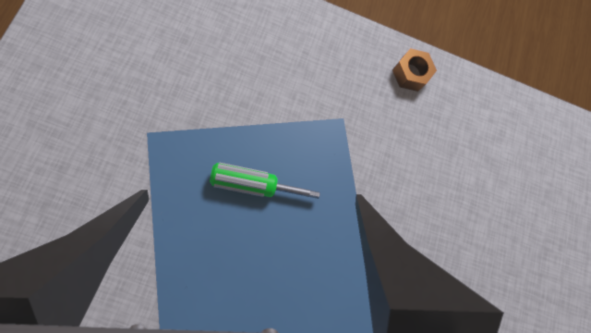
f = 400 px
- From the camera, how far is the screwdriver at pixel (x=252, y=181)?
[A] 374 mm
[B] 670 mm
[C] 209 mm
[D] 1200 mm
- A
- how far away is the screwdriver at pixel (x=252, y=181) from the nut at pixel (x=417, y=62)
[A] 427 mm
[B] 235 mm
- B
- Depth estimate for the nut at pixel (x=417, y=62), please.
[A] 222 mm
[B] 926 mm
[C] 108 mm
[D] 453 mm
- D
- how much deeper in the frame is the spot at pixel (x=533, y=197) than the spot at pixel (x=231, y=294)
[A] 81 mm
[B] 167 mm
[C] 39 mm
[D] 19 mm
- A
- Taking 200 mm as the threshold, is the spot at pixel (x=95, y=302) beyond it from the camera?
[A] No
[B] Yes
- B
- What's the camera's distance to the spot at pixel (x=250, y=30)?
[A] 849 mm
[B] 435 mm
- B
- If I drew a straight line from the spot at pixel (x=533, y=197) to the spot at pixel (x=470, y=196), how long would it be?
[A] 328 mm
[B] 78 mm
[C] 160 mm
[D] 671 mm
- B
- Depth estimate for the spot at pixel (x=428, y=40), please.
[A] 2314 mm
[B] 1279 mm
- B
